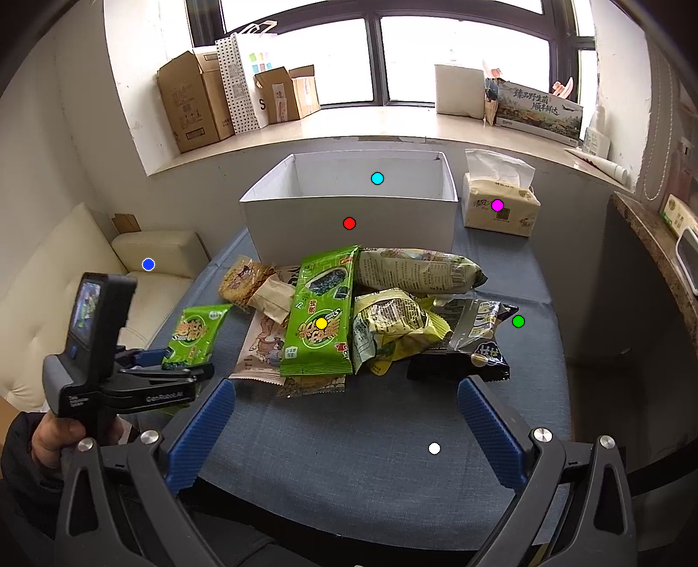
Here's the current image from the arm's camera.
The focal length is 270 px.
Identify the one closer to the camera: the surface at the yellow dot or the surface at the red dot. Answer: The surface at the yellow dot.
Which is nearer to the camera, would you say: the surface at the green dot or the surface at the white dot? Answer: The surface at the white dot.
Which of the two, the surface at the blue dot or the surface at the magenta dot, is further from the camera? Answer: The surface at the blue dot.
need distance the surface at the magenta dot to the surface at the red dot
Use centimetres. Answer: About 26.4 centimeters.
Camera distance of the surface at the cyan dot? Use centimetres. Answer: About 46.7 centimeters.
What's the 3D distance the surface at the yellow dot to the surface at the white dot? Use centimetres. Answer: About 16.5 centimeters.
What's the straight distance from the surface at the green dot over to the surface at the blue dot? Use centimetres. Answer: About 125.8 centimeters.
